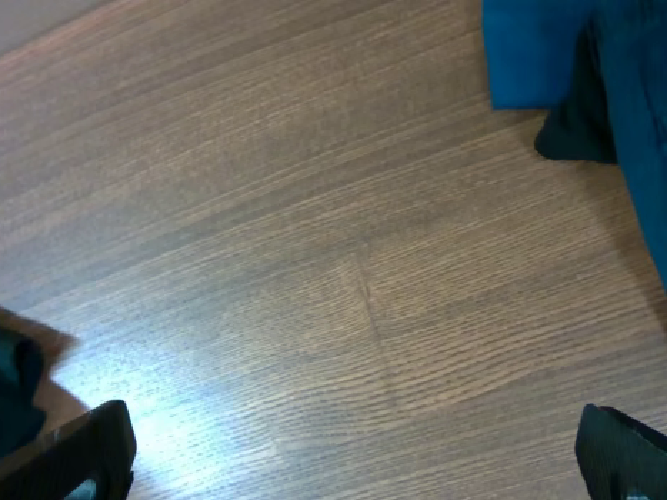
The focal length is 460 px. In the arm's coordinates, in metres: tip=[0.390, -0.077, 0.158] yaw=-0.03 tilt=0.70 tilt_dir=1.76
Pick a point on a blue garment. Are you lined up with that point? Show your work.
Blue garment: at (533, 27)
Spot straight below the gripper: (422, 395)
Gap right in the picture ≈ 0.074 m
Gap up in the picture ≈ 0.215 m
Picture right, in the arm's axes = (cos(yaw), sin(yaw)) = (cos(-0.03), sin(-0.03)) = (1.000, -0.030)
Picture up, in the arm's axes = (-sin(yaw), cos(yaw)) = (0.030, 1.000)
Move = gap right * picture right + gap up * picture up = 0.074 * (1.000, -0.030) + 0.215 * (0.030, 1.000) = (0.080, 0.213) m
Target = tip + move = (0.390, -0.077) + (0.080, 0.213) = (0.470, 0.136) m
Distance to move = sqrt(0.080^2 + 0.213^2) = 0.228 m
Lined up (within 0.02 m)? 0.228 >= 0.02, so no
